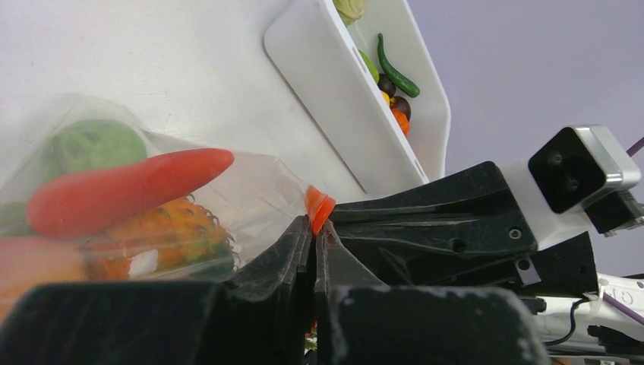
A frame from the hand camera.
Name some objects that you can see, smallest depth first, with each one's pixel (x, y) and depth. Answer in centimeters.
- orange vegetable: [26, 262]; 23.9 cm
- green round vegetable: [83, 145]; 28.5 cm
- white plastic bin: [310, 44]; 44.4 cm
- orange vegetable: [400, 117]; 70.8 cm
- dark purple vegetable: [385, 84]; 71.9 cm
- green chili pepper: [400, 80]; 73.0 cm
- dark purple vegetable: [399, 103]; 74.5 cm

